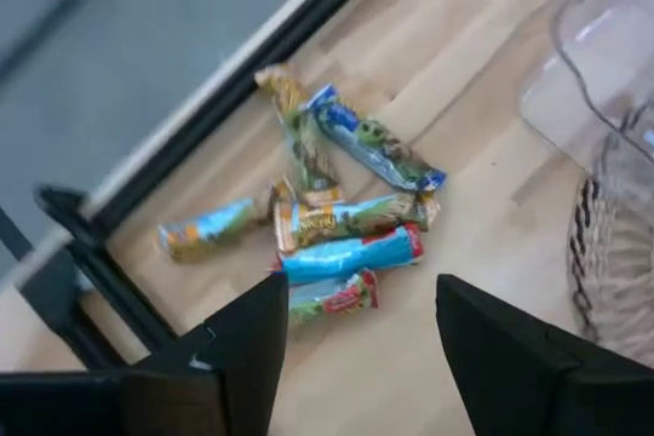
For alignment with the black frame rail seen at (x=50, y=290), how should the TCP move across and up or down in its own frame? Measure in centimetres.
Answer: 26.0 centimetres left / 12.2 centimetres down
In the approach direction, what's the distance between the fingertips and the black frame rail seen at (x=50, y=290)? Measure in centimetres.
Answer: 21.0 centimetres
